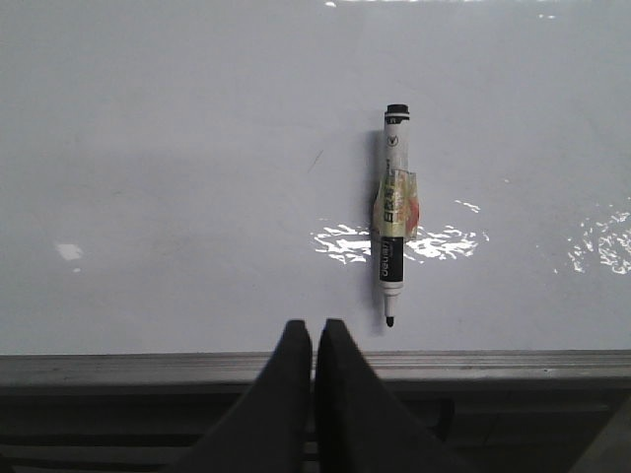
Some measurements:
**Question:** Depth of point <494, 144> from the viewer?
Options: 32 centimeters | 47 centimeters
**Answer:** 32 centimeters

**Question:** Depth to point <482, 274>, please.
Options: 32 centimeters | 23 centimeters | 64 centimeters | 46 centimeters
**Answer:** 32 centimeters

**Question:** Tell me the distance between the camera and point <111, 304>.
Options: 20 centimeters | 31 centimeters | 75 centimeters | 48 centimeters
**Answer:** 31 centimeters

**Question:** Let me know the depth of point <446, 176>.
Options: 32 centimeters | 63 centimeters
**Answer:** 32 centimeters

**Question:** Find the distance between point <5, 396> and the camera.
Options: 30 centimeters | 16 centimeters | 8 centimeters
**Answer:** 30 centimeters

**Question:** quick q: point <595, 241> under 40 centimeters from the cam?
Options: Yes | No
**Answer:** Yes

